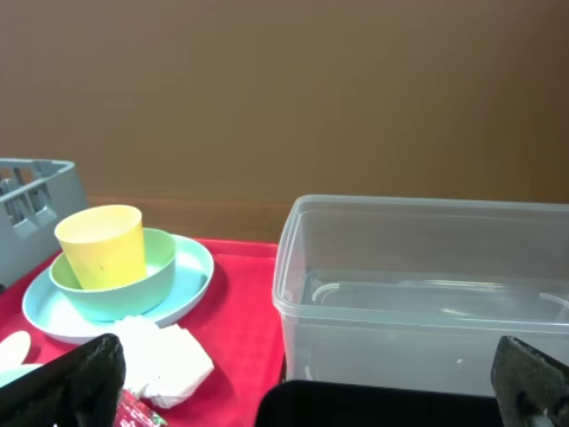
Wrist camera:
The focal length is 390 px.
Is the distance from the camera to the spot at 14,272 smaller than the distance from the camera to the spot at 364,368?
No

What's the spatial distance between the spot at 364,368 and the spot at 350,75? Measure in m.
~0.412 m

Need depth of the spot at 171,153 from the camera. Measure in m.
~0.636 m

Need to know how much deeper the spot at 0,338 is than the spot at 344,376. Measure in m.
~0.099 m

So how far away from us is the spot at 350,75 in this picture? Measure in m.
~0.540 m

